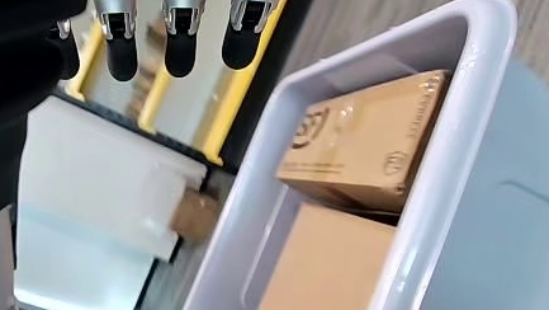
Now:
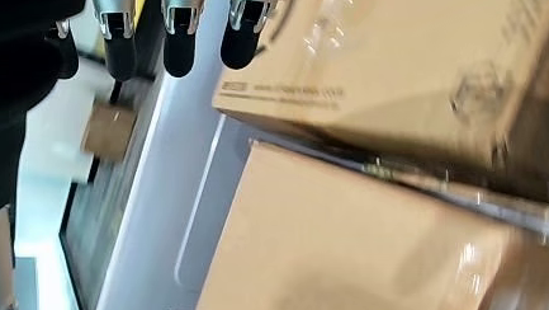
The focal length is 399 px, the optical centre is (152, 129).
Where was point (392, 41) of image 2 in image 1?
[368, 138]
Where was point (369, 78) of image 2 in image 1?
[354, 159]
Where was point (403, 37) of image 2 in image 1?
[374, 136]
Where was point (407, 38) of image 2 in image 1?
[376, 137]
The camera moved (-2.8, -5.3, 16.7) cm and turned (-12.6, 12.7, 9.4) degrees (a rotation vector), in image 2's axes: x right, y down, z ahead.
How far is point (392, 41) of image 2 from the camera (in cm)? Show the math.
Match in image 1: (368, 138)
Lens distortion: small
Corrected for the turn = (368, 138) rotated by (12.6, -12.7, -9.4) degrees = (260, 26)
Disparity in x = 260 - 392 = -132 px
Pixels from centre = 260 - 152 = 108 px
Depth = (focal length * move right - pixels from centre * move ahead) / disparity = (399 * (-2.8) - 108 * 16.7) / (-132) = (-1117.2 - 1803.6) / (-132) = -2920.8 / (-132) = 22.1 cm
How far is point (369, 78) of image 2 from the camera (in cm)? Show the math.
Match in image 1: (354, 159)
Lens distortion: small
Corrected for the turn = (354, 159) rotated by (12.6, -12.7, -9.4) degrees = (250, 48)
Disparity in x = 250 - 369 = -119 px
Pixels from centre = 250 - 152 = 98 px
Depth = (focal length * move right - pixels from centre * move ahead) / disparity = (399 * (-2.8) - 98 * 16.7) / (-119) = (-1117.2 - 1636.6) / (-119) = -2753.8 / (-119) = 23.1 cm
